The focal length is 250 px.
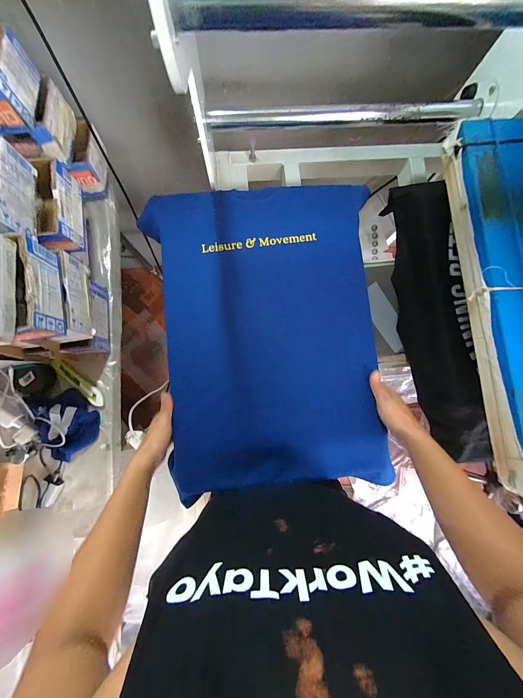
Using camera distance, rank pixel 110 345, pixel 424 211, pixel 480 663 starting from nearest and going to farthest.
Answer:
pixel 480 663 < pixel 424 211 < pixel 110 345

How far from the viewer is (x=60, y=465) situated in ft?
1.857

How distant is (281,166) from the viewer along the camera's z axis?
0.662 meters

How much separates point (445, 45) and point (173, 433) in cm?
98.8

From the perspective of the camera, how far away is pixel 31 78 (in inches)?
18.42

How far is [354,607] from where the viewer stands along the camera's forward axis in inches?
7.62

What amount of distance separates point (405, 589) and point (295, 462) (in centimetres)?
28.3

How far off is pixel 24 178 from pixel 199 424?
0.540m

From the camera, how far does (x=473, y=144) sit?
0.416 m

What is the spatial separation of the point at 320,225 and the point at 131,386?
1.220 metres

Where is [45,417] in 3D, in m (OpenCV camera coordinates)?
(-0.466, 0.149, 0.537)

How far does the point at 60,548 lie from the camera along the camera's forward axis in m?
0.553

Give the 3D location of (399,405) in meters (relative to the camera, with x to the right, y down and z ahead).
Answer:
(0.246, 0.101, 0.441)

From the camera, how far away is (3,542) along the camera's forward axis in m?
0.539

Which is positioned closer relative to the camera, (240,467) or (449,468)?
(449,468)

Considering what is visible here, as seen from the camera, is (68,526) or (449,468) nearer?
(449,468)

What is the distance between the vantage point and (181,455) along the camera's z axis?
458 millimetres

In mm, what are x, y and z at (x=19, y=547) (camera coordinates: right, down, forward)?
(-528, 432, 542)

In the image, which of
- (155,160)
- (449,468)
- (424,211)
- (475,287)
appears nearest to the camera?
(449,468)

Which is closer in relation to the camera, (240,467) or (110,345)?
(240,467)

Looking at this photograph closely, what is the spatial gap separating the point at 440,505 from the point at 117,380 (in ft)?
2.257

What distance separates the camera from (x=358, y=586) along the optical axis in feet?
0.681

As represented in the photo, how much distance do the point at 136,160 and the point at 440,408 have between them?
1.017 m
